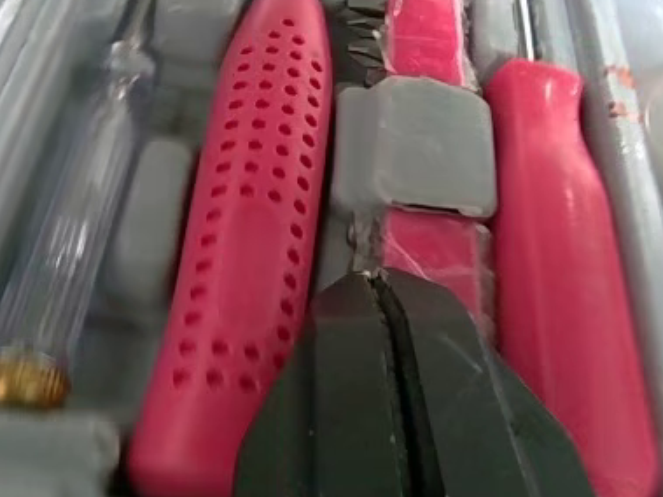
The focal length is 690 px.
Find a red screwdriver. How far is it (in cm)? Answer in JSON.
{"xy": [240, 300], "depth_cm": 9.8}
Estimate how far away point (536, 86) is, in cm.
12.8
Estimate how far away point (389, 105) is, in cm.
12.2
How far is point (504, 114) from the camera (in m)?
0.127
